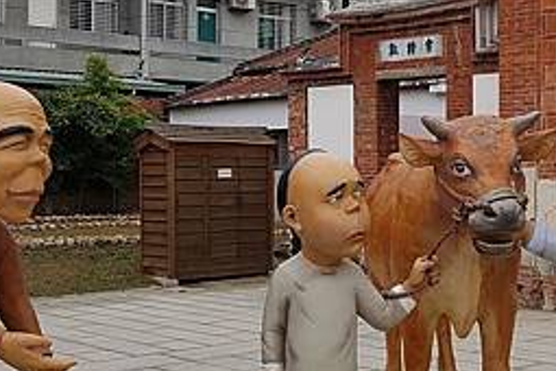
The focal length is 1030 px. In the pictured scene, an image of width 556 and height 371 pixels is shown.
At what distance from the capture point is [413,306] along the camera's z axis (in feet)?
13.8

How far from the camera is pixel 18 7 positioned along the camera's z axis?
2531 centimetres

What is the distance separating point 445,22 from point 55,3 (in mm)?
15751

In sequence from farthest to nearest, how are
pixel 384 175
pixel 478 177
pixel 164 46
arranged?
pixel 164 46 → pixel 384 175 → pixel 478 177

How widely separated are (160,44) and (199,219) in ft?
48.7

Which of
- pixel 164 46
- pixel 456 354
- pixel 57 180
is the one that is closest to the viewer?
pixel 456 354

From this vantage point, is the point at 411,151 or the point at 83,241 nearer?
the point at 411,151

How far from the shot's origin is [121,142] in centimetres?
2244

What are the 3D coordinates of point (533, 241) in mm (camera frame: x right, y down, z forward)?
(1013, 222, 4018)

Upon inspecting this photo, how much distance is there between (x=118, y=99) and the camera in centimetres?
2252

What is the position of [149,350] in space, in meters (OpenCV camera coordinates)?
(-0.98, 1.27, 8.17)

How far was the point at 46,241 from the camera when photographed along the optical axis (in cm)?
1626

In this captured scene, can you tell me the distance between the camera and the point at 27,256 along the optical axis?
14738 mm

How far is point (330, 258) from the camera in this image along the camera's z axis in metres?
4.04

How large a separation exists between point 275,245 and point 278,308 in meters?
10.8

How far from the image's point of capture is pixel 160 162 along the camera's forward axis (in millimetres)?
12446

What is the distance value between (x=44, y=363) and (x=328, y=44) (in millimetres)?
13903

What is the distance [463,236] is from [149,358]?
3.89 m

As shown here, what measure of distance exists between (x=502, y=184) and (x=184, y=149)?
28.0 feet

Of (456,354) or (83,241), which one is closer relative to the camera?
(456,354)

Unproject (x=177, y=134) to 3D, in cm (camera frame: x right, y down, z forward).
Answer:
(-116, -60, 1237)

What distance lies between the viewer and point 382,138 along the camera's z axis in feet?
44.5
